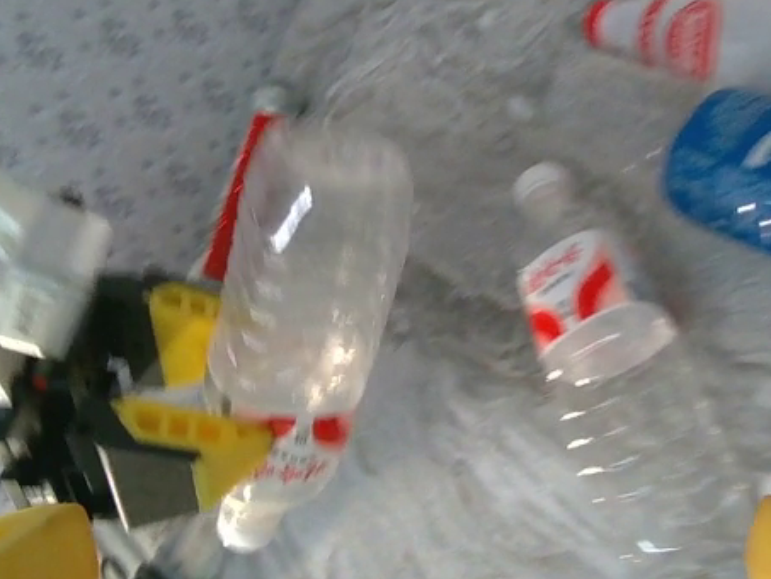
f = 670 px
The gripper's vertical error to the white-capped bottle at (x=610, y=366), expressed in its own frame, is 11.3 cm down.
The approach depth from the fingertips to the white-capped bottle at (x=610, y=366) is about 22.0 cm.
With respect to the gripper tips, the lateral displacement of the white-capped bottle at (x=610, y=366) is 10.0 cm to the right.
